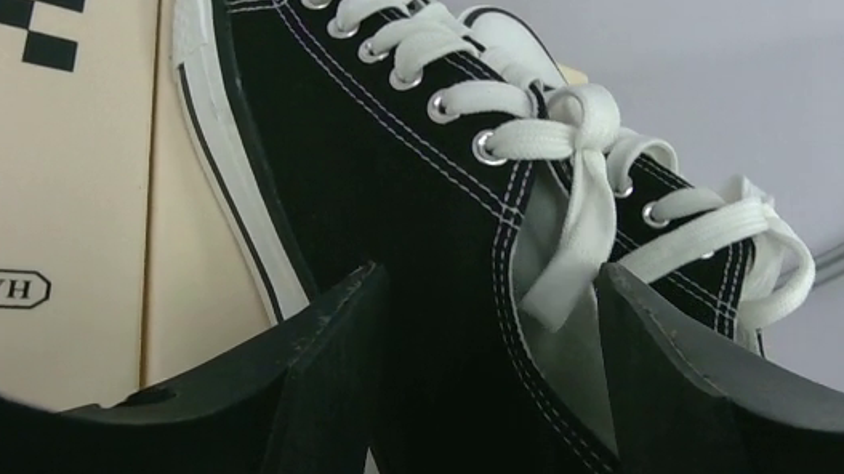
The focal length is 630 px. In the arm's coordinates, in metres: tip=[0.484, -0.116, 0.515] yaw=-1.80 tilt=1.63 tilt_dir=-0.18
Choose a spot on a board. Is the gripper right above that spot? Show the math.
Board: at (61, 181)
Where the gripper would land: (491, 280)
Error right in the picture: about -0.097 m
Error up in the picture: about 0.025 m
Picture right, in the arm's axes = (cos(yaw), sin(yaw)) = (cos(-1.80), sin(-1.80)) = (-0.227, -0.974)
Picture up, in the arm's axes = (-sin(yaw), cos(yaw)) = (0.974, -0.227)
Move = error right * picture right + error up * picture up = -0.097 * (-0.227, -0.974) + 0.025 * (0.974, -0.227) = (0.046, 0.089) m
Target = tip + move = (0.484, -0.116) + (0.046, 0.089) = (0.530, -0.027) m
Distance to move = sqrt(0.046^2 + 0.089^2) = 0.100 m
Lined up (within 0.02 m)? 0.100 >= 0.02, so no
